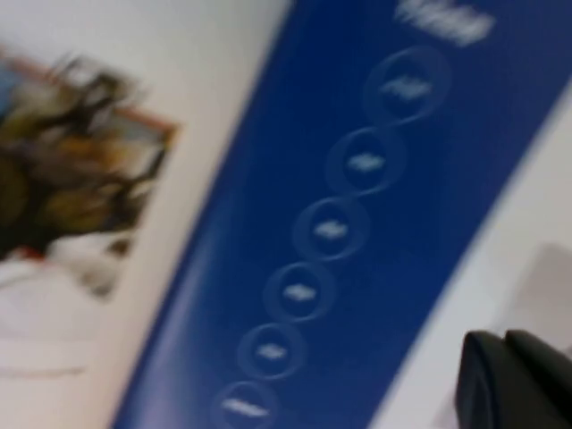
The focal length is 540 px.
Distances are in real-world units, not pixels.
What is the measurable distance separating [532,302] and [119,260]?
0.126 metres

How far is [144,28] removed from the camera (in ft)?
0.507

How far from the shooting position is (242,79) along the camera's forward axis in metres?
0.155

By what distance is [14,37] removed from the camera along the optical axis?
0.156 meters

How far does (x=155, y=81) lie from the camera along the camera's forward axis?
0.158 meters

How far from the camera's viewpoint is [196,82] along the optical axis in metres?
0.157

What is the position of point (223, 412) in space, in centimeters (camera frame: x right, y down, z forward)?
(-1.9, 5.8, 17.0)

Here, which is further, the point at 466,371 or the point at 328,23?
the point at 328,23

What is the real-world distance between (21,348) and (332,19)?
13.9 centimetres

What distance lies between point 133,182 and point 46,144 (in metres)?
0.027

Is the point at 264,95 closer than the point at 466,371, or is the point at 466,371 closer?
the point at 466,371

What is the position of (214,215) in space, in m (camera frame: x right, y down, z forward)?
(-0.020, -0.003, 0.158)

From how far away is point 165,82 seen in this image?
0.158m

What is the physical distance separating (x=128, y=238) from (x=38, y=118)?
0.142ft

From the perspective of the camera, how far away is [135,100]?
0.520 ft

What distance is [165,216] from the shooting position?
0.164 m

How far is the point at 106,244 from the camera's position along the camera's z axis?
0.167 metres

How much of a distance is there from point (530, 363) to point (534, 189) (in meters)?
0.073

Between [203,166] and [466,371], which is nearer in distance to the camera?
[466,371]

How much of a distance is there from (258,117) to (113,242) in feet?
0.195

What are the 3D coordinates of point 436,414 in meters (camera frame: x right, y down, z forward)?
(0.048, 0.059, 0.171)
